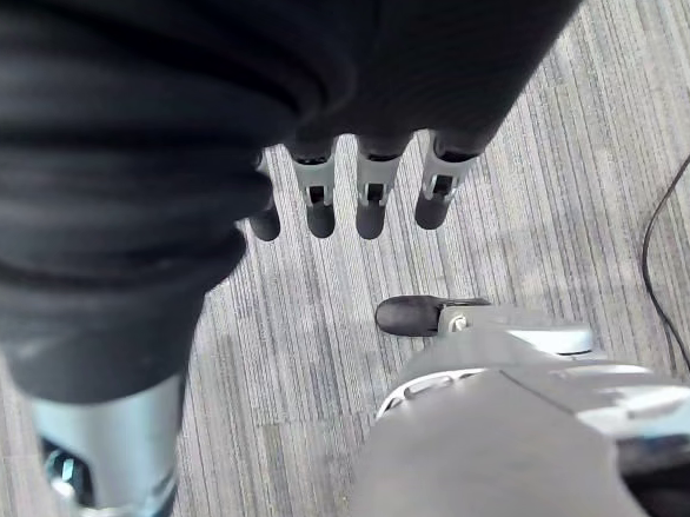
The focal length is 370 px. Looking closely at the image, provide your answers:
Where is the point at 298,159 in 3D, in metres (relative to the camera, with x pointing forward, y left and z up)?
(0.125, 0.016, 0.033)

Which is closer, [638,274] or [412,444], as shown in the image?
[412,444]

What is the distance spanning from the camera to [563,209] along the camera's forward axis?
59.3cm

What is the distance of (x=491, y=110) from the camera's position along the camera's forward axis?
9.5 cm

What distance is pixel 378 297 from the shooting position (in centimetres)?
60.6

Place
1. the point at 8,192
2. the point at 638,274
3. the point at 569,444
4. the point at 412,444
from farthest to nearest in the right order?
the point at 638,274 → the point at 412,444 → the point at 569,444 → the point at 8,192

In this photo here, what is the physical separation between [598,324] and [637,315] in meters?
0.056

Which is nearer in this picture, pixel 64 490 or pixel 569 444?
pixel 64 490

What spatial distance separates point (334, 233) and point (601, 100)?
437 mm

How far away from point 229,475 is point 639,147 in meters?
0.857

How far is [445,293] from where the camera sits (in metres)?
0.596

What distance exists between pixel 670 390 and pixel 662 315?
1.841 ft

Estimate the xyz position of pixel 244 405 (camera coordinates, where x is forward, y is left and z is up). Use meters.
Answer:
(0.652, 0.182, -0.267)

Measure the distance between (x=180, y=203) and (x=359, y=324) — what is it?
574 mm

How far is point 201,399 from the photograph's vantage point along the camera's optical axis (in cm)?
66.9

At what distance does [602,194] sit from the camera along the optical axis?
1.933 ft

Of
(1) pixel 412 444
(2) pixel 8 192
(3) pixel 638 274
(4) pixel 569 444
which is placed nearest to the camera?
(2) pixel 8 192

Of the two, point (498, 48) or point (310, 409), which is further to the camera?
point (310, 409)

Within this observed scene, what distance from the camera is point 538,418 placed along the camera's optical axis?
134 millimetres

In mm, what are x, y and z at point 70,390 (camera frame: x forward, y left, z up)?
(57, 45, -22)

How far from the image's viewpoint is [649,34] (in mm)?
583

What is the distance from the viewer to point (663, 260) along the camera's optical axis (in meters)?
0.577

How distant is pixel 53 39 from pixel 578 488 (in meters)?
0.137
